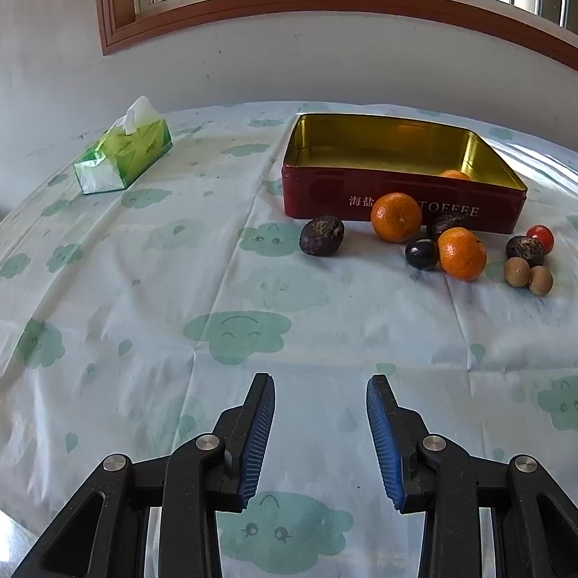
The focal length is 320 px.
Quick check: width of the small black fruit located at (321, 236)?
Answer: 3.3 cm
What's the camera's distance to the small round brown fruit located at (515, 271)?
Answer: 21.4 cm
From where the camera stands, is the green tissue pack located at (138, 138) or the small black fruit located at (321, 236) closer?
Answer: the small black fruit
